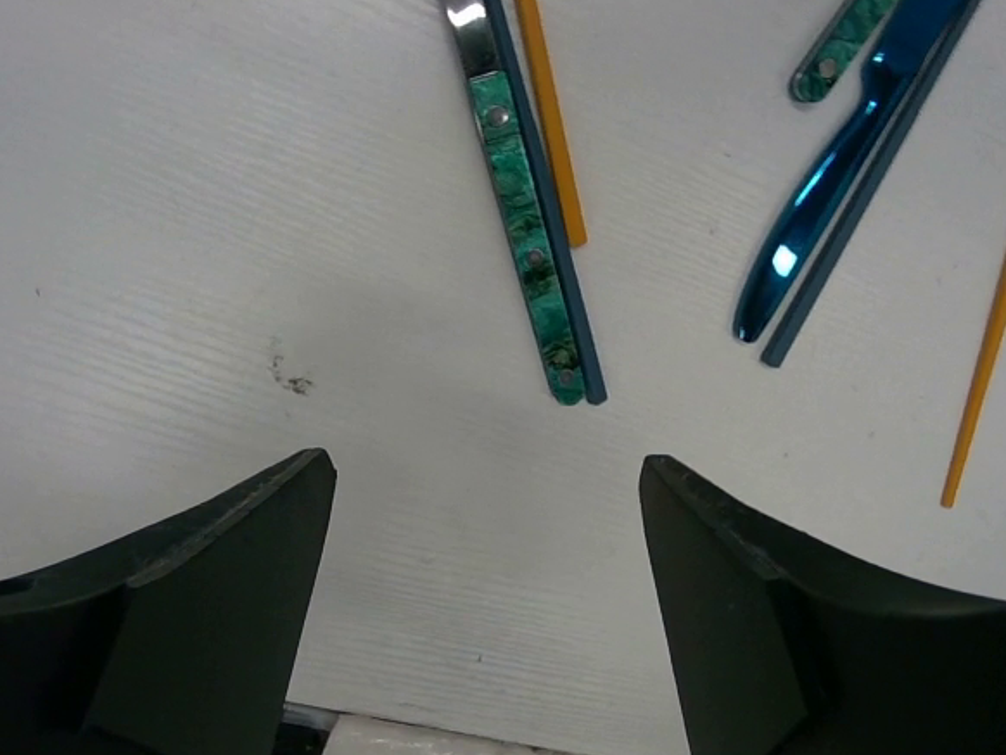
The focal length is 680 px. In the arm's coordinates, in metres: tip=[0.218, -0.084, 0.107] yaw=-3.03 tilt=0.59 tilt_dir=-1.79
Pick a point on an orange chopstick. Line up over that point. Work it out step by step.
Orange chopstick: at (999, 318)
Where the gripper would land: (440, 351)
Error right in the image ≈ 0.226 m
Error up in the image ≈ 0.003 m
Image right, in the arm's axes = (cos(yaw), sin(yaw)) = (cos(-3.03), sin(-3.03)) = (-0.994, -0.111)
Image up, in the arm's axes = (-sin(yaw), cos(yaw)) = (0.111, -0.994)
Move = error right · image right + error up · image up = 0.226 · (-0.994, -0.111) + 0.003 · (0.111, -0.994) = (-0.224, -0.028) m
Target = tip + move = (0.218, -0.084) + (-0.224, -0.028) = (-0.006, -0.112) m
Length of the move = √((-0.224)² + (-0.028)²) = 0.226 m
Lined up before moving (within 0.02 m)? 0.226 ≥ 0.02, so no
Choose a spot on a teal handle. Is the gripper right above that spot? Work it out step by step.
Teal handle: at (493, 102)
Where the gripper would land: (440, 351)
Error right in the image ≈ 0.017 m
Error up in the image ≈ 0.081 m
Image right, in the arm's axes = (cos(yaw), sin(yaw)) = (cos(-3.03), sin(-3.03)) = (-0.994, -0.111)
Image up, in the arm's axes = (-sin(yaw), cos(yaw)) = (0.111, -0.994)
Move = error right · image right + error up · image up = 0.017 · (-0.994, -0.111) + 0.081 · (0.111, -0.994) = (-0.008, -0.082) m
Target = tip + move = (0.218, -0.084) + (-0.008, -0.082) = (0.210, -0.166) m
Length of the move = √((-0.008)² + (-0.082)²) = 0.082 m
Lined up (within 0.02 m)? 0.082 ≥ 0.02, so no
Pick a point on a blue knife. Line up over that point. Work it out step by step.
Blue knife: at (789, 253)
Where the gripper would land: (440, 351)
Error right in the image ≈ 0.126 m
Error up in the image ≈ 0.032 m
Image right, in the arm's axes = (cos(yaw), sin(yaw)) = (cos(-3.03), sin(-3.03)) = (-0.994, -0.111)
Image up, in the arm's axes = (-sin(yaw), cos(yaw)) = (0.111, -0.994)
Move = error right · image right + error up · image up = 0.126 · (-0.994, -0.111) + 0.032 · (0.111, -0.994) = (-0.122, -0.046) m
Target = tip + move = (0.218, -0.084) + (-0.122, -0.046) = (0.096, -0.130) m
Length of the move = √((-0.122)² + (-0.046)²) = 0.130 m
Lined up before moving (within 0.02 m)? 0.130 ≥ 0.02, so no
